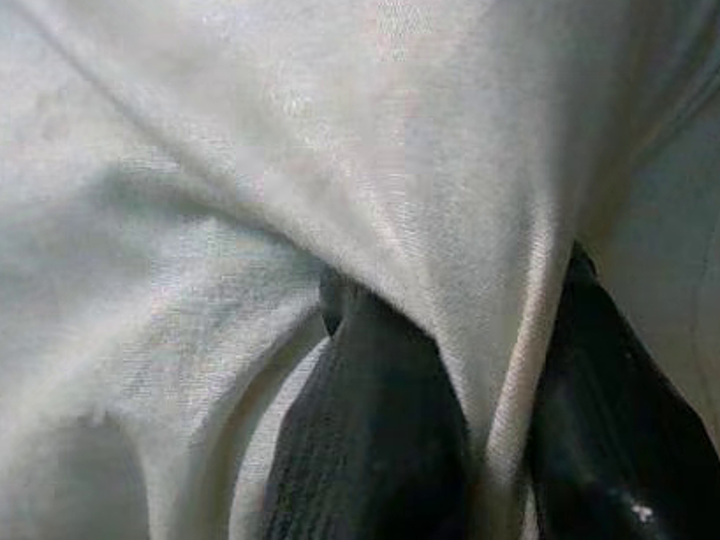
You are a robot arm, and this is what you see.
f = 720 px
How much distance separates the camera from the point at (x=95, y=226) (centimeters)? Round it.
approx. 11 cm
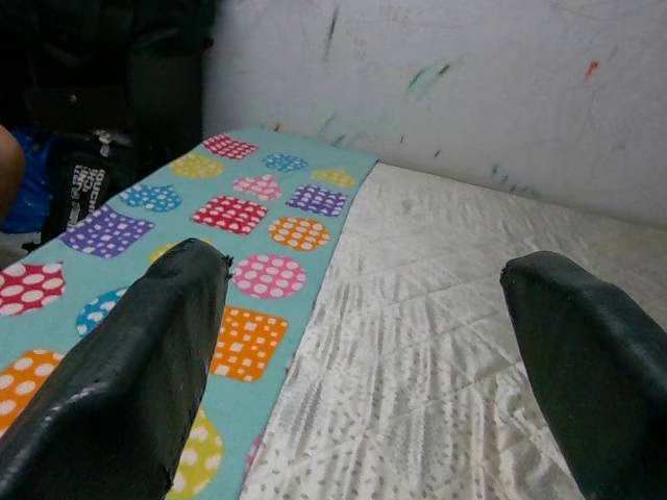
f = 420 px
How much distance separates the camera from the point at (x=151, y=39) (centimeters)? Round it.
approx. 97 cm
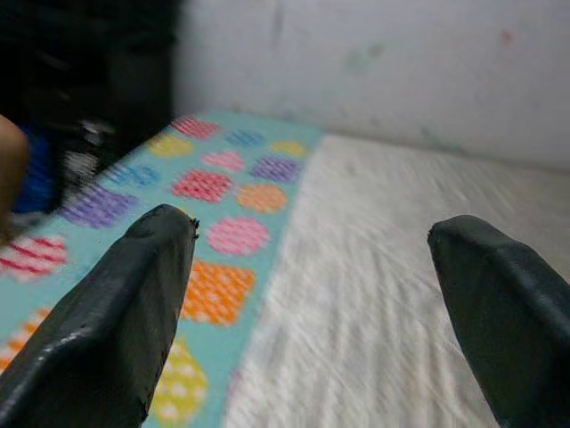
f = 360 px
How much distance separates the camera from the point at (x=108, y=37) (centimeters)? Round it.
approx. 96 cm
